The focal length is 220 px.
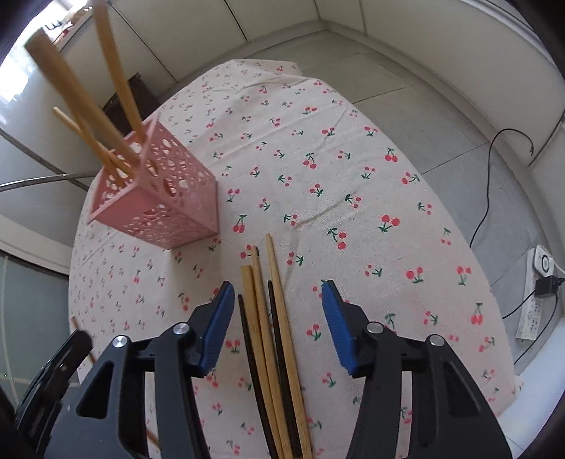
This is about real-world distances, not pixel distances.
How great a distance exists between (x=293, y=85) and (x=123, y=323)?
38.4cm

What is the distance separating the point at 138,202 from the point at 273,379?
0.521 ft

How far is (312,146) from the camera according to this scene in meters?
0.197

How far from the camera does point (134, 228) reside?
15.6 centimetres

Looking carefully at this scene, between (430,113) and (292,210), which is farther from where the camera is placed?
(430,113)

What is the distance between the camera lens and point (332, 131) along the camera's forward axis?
0.195 metres

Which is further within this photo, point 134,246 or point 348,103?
point 134,246

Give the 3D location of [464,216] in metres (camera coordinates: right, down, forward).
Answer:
(0.404, -0.037, 0.342)

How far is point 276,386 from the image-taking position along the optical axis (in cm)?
13.4

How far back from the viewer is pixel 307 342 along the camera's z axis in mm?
143

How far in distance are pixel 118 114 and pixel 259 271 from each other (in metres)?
0.905

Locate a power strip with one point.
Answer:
(533, 304)

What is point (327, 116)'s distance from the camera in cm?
20.4

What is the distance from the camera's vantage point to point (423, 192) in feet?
0.488

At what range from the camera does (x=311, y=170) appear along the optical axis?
0.188 metres

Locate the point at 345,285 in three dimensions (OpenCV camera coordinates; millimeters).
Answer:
(48, 38, 149)

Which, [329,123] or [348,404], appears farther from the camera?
[329,123]

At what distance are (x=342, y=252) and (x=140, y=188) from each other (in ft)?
0.478
